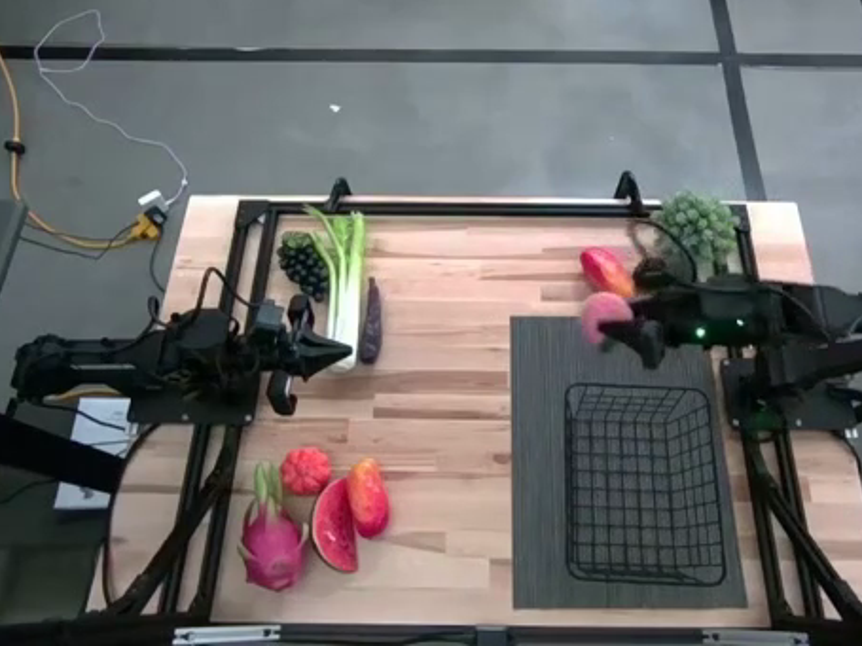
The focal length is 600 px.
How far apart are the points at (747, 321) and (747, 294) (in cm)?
3.2
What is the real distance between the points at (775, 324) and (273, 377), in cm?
64.1
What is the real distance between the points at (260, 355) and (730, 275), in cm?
62.2
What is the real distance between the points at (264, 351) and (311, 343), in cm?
6.9
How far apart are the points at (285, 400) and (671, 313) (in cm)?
52.5
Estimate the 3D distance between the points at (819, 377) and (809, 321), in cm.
22.8
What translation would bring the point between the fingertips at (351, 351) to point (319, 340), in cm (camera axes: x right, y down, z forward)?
-4.7, -1.7, -0.2
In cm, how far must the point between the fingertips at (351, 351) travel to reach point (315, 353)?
5.1
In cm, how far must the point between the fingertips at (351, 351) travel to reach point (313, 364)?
5.8
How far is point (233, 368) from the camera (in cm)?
86.2
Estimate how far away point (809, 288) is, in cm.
72.7
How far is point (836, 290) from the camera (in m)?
0.728
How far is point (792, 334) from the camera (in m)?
0.707
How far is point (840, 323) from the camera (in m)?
0.709
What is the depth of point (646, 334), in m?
0.741
